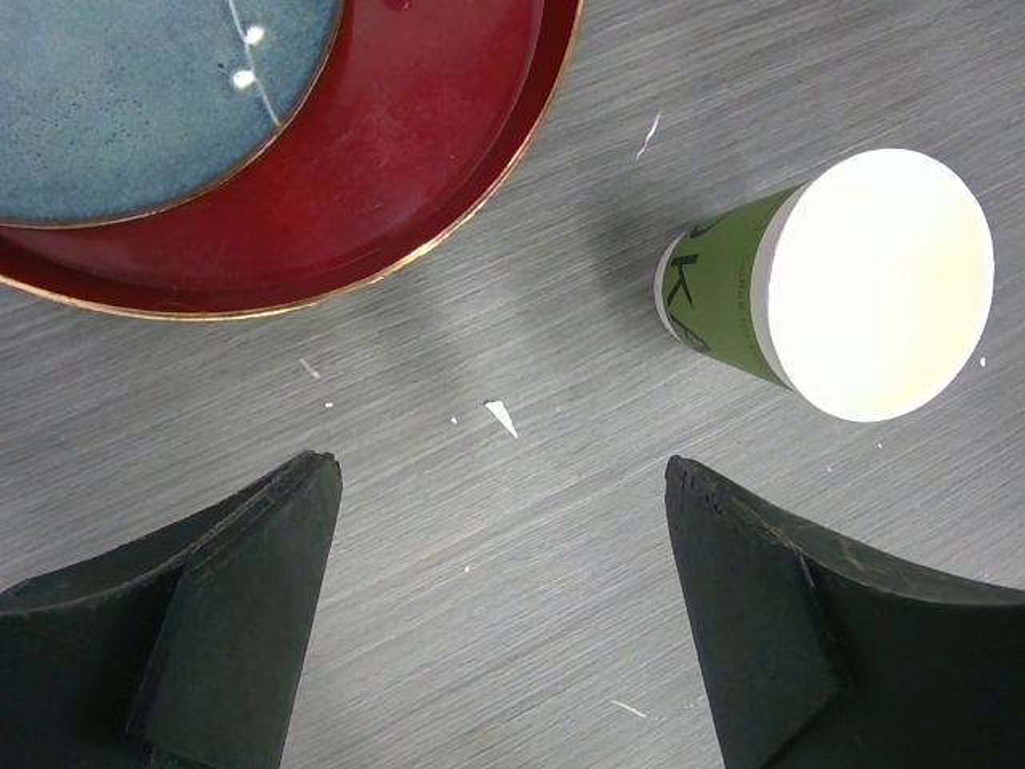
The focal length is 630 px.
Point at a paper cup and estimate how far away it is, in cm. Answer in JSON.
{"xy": [841, 287], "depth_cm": 20.1}
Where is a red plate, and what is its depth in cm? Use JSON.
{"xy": [428, 100], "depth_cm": 26.0}
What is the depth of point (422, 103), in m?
0.26
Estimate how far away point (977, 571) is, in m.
0.38
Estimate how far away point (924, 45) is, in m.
0.32
